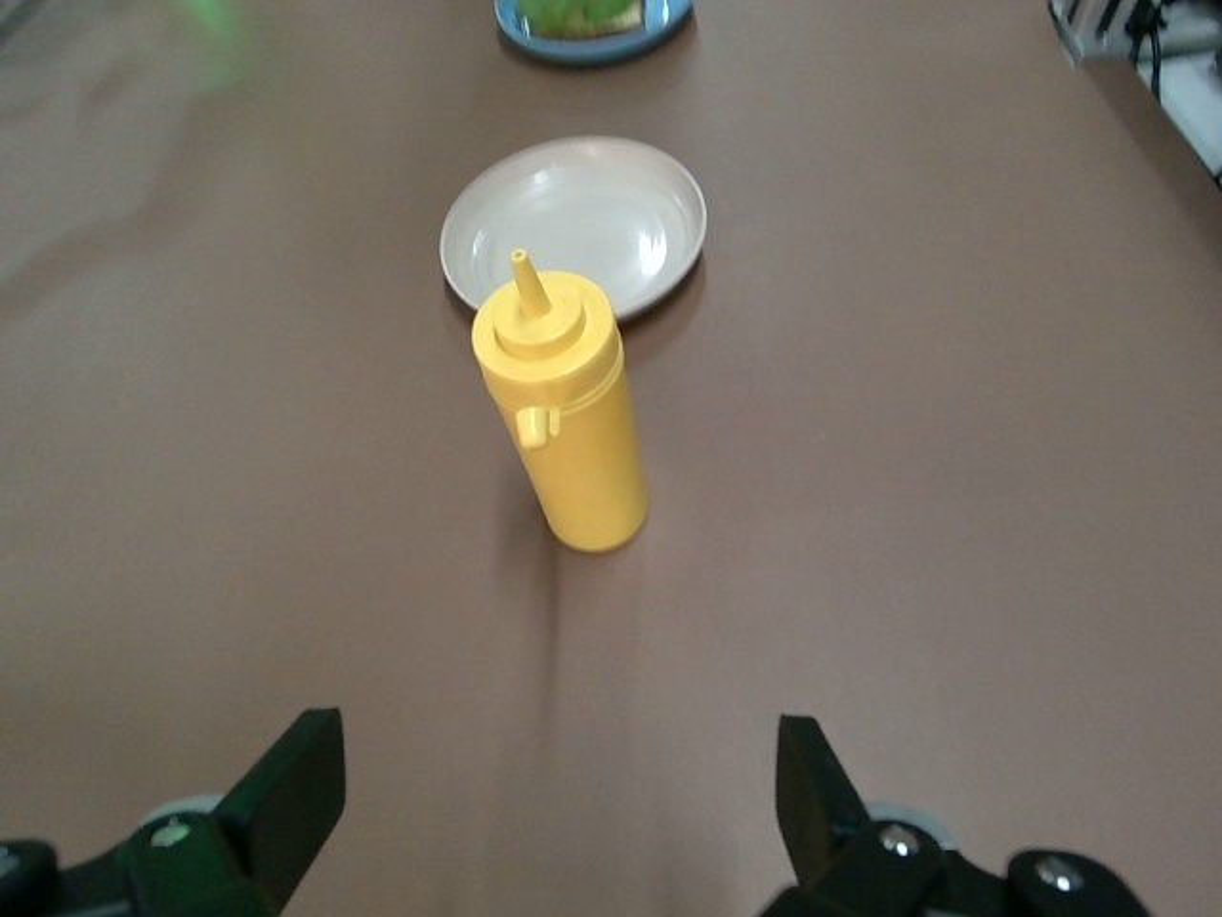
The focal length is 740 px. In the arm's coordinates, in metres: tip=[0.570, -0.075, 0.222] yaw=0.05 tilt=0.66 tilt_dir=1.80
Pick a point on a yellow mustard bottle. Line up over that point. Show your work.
Yellow mustard bottle: pixel (545, 335)
Where the gripper would land: (655, 818)
Error right in the picture ~ -0.022 m
Error up in the picture ~ 0.160 m
Picture right, in the arm's axes = (cos(yaw), sin(yaw)) = (cos(0.05), sin(0.05)) = (0.999, 0.050)
Picture up, in the arm's axes = (-sin(yaw), cos(yaw)) = (-0.050, 0.999)
Move = error right * picture right + error up * picture up = -0.022 * (0.999, 0.050) + 0.160 * (-0.050, 0.999) = (-0.030, 0.159) m
New position = tip + move = (0.570, -0.075) + (-0.030, 0.159) = (0.540, 0.084) m
Length of the move = sqrt((-0.030)**2 + 0.159**2) = 0.162 m
Lined up before the move (within 0.02 m)? 0.162 >= 0.02, so no
